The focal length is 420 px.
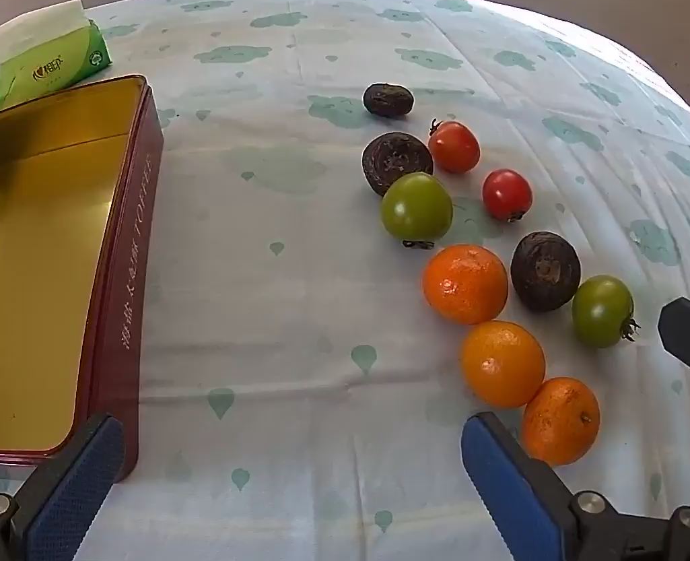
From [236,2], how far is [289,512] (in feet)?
1.813

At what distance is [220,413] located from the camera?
0.161 m

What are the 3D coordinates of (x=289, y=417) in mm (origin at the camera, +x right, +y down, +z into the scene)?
(-22, 57, 164)

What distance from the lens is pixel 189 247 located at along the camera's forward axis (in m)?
0.209

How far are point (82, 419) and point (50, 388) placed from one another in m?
0.074

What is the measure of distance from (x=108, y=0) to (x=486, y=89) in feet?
2.522

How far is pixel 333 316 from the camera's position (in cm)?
19.3

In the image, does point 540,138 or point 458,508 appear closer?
point 458,508

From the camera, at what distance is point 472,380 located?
0.164m

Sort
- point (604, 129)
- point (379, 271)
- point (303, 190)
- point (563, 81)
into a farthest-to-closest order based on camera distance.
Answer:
point (563, 81) > point (604, 129) > point (303, 190) > point (379, 271)

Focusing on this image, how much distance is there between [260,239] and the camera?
215mm

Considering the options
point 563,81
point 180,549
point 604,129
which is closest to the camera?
point 180,549

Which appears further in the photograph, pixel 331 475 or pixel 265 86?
pixel 265 86

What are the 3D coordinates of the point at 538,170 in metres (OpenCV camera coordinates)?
(0.146, -0.082, 0.278)

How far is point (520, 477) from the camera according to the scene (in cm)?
7.7

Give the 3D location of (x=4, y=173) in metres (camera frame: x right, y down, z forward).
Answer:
(-0.258, -0.088, 0.232)

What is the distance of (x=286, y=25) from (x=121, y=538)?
46.9 cm

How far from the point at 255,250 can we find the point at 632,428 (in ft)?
0.738

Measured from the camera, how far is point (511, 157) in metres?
0.282

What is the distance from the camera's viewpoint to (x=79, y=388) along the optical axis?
0.110 meters

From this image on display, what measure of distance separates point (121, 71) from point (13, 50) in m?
0.115

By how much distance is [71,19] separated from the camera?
27.0cm
